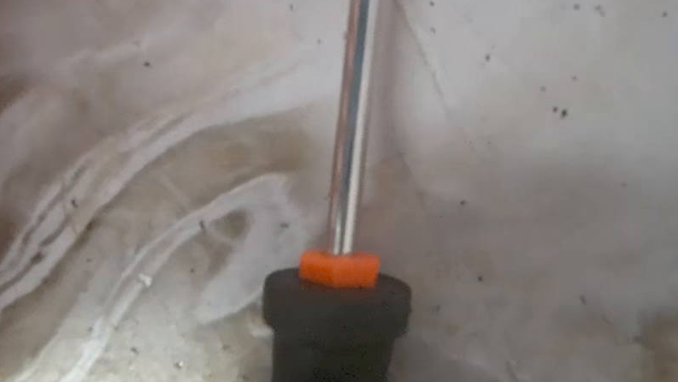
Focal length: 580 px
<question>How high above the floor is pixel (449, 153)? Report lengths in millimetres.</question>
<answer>0 mm</answer>
